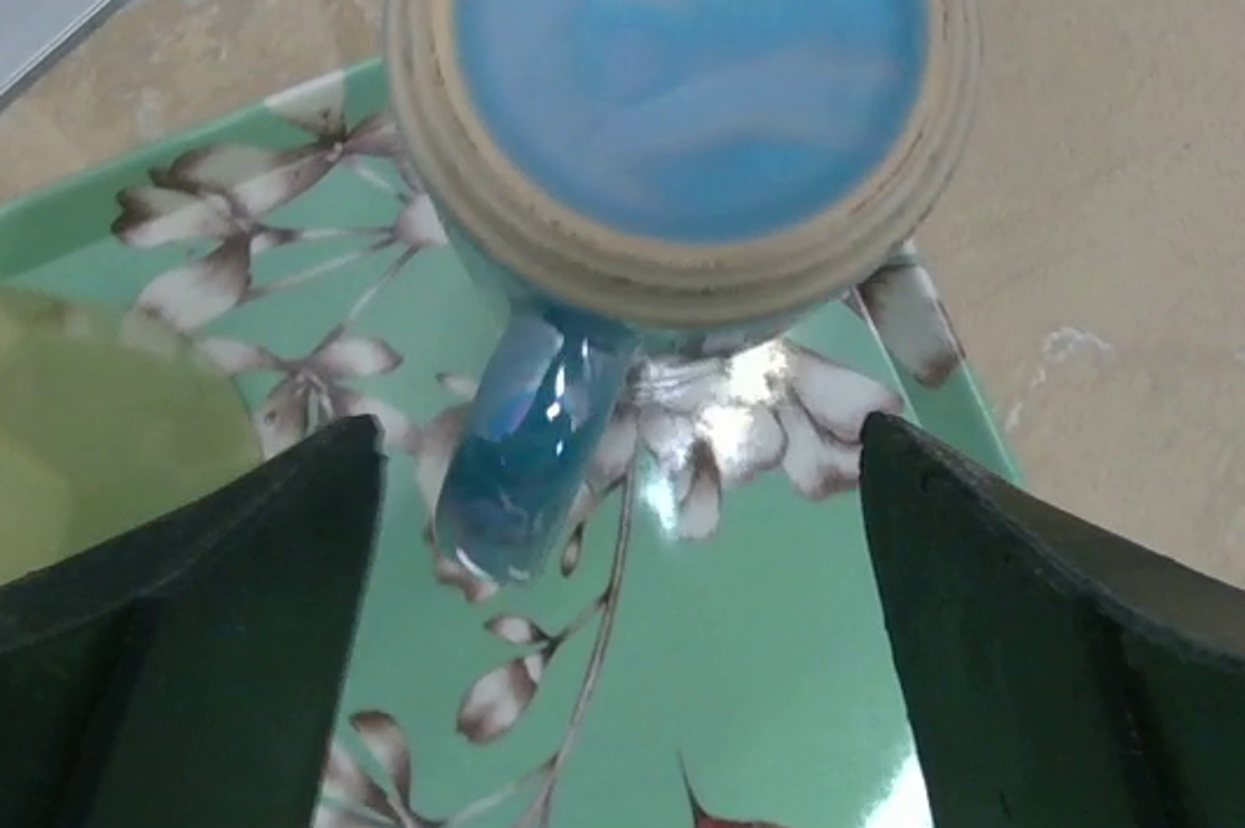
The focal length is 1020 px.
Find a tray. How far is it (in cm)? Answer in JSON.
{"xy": [642, 712], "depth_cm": 23.6}
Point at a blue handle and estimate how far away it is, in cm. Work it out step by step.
Location: (551, 382)
Edges: (470, 416), (586, 466)
Apparent span = sqrt((586 - 470)**2 + (466 - 416)**2) = 126 px
Real span ~ 1.9 cm
Depth = focal length * real span / apparent span = 1020 * 1.9 / 126 = 15.4 cm
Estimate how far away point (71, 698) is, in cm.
7.4
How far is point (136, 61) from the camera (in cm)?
25.7
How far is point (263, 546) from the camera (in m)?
0.105
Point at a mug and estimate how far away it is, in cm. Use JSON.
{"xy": [682, 15], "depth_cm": 13.8}
